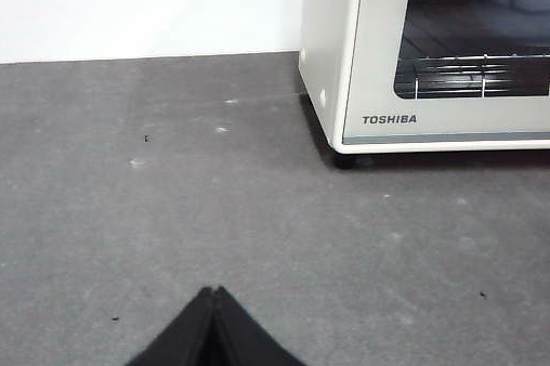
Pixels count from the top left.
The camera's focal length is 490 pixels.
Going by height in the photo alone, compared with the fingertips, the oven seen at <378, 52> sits higher.
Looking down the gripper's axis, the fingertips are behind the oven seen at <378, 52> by 26 centimetres.
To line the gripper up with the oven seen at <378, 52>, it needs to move 12 centimetres right.
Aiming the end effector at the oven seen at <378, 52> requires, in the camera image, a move up.
